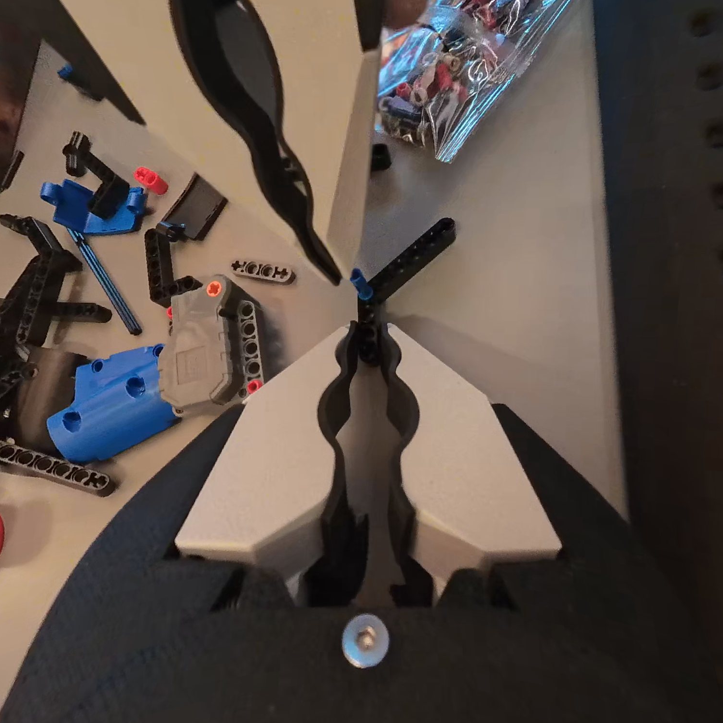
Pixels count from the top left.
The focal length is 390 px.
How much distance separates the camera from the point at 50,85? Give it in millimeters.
250
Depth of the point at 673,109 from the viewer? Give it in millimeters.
127
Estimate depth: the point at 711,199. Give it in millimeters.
117
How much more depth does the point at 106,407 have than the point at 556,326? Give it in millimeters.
22
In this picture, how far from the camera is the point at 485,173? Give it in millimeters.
160
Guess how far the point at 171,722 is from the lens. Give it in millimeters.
42
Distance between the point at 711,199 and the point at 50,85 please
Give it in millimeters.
348
